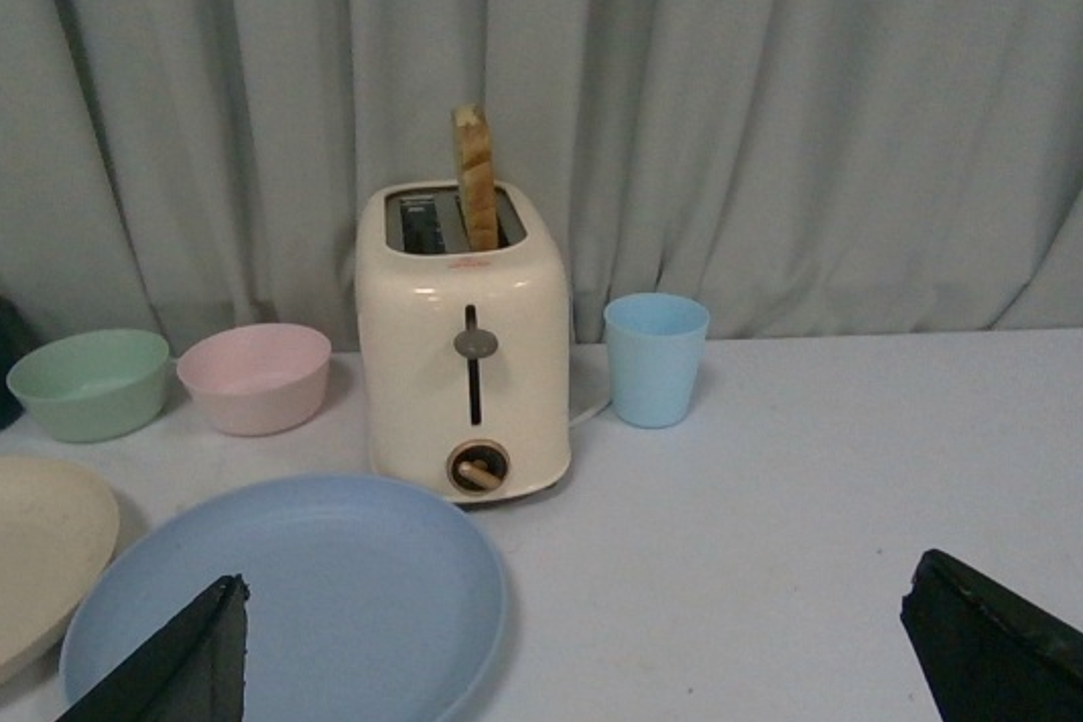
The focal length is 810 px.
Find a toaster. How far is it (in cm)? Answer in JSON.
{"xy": [466, 332], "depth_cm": 45.7}
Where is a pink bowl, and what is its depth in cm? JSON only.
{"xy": [263, 358], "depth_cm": 68.2}
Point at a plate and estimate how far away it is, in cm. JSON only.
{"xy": [380, 600], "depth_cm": 46.0}
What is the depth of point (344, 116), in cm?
61.0
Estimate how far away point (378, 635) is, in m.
0.436
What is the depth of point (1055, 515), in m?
0.518
